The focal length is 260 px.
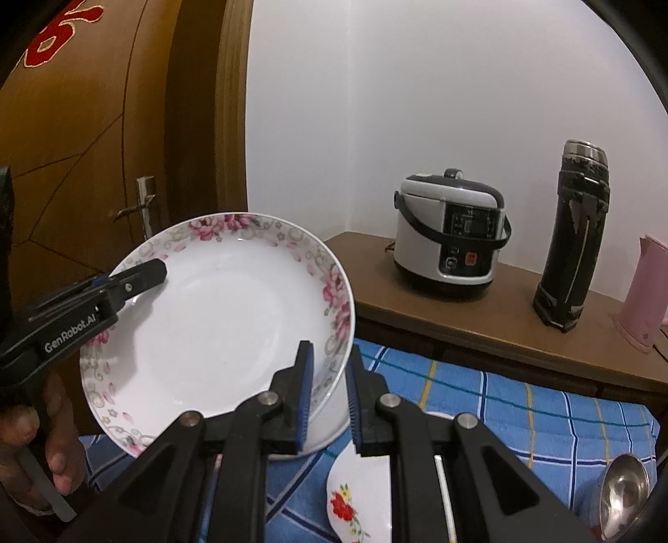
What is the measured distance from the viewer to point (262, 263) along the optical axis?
0.174 m

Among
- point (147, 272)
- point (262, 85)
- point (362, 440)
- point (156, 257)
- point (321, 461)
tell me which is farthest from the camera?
point (262, 85)

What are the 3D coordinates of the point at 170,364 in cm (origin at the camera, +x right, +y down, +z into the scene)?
(-9.7, 4.9, 13.1)

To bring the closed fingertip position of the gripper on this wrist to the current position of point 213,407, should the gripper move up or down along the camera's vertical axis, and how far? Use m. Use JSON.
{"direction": "down", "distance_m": 0.030}

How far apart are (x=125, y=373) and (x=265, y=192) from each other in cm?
42.7

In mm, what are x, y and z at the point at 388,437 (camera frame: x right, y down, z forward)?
(19, 46, 66)

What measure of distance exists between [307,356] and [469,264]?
366mm

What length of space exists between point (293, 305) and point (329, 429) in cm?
17.2

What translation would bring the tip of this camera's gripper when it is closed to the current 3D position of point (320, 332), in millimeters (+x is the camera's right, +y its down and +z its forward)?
(-5, -10, 11)

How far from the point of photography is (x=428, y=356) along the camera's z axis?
0.380 metres

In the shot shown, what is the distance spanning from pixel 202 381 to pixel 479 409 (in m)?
0.308

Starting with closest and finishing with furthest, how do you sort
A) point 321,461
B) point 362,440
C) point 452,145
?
point 362,440
point 321,461
point 452,145

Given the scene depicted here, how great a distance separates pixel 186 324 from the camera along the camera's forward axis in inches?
5.86

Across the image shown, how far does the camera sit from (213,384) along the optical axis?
0.127 m

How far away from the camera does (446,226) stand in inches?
14.08

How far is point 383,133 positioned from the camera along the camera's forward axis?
634mm

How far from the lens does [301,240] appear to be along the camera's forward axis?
0.548 ft

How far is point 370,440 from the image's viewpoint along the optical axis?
0.065 m

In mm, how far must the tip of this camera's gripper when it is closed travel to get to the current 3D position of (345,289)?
36

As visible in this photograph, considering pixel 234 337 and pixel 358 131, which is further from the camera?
pixel 358 131

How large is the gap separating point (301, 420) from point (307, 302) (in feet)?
0.293

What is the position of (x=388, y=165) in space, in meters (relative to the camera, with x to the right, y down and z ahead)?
(0.181, -0.351, 0.670)

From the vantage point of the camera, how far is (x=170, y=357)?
0.134m

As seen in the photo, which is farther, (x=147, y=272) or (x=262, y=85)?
(x=262, y=85)

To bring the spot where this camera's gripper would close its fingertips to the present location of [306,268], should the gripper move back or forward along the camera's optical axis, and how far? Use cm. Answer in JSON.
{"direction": "forward", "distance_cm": 3.4}

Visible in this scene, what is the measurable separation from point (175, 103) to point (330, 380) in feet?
1.874
